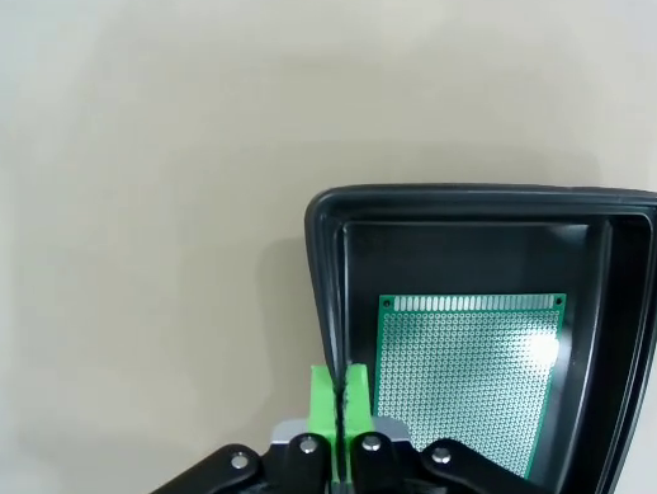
less depth (the spot at (x=335, y=194) vs the spot at (x=228, y=111)):
spot at (x=335, y=194)
the spot at (x=18, y=306) camera depth (inches):
6.7
farther of the spot at (x=643, y=344) and the spot at (x=636, y=485):
spot at (x=636, y=485)
depth reading for the spot at (x=422, y=363) (inches):
7.0
